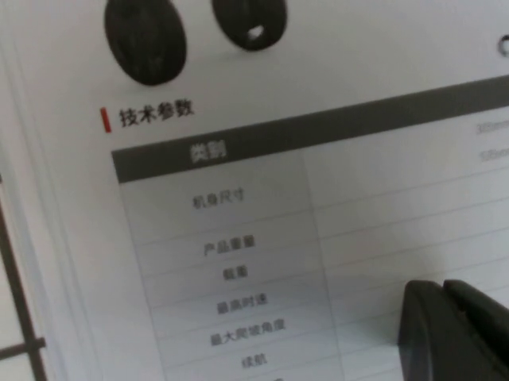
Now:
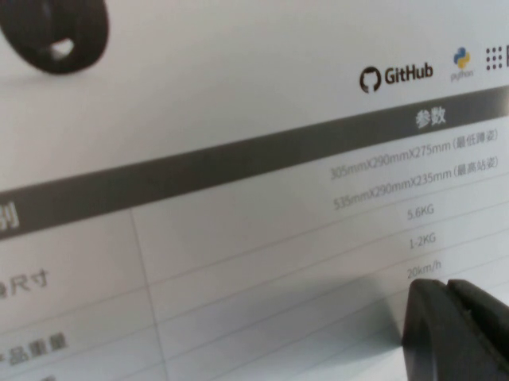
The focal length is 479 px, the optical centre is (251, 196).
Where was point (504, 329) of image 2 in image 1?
on the gripper
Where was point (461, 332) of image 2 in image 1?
on the gripper
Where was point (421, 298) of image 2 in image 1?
on the gripper
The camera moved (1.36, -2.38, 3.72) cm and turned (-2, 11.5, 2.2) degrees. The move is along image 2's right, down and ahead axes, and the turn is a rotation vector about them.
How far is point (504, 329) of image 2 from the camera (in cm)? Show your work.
In image 1: it moves with the camera, so can't triangulate
Estimated depth ≈ 8.7 cm
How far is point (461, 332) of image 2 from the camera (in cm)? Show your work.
In image 1: it moves with the camera, so can't triangulate
Estimated depth ≈ 8.6 cm
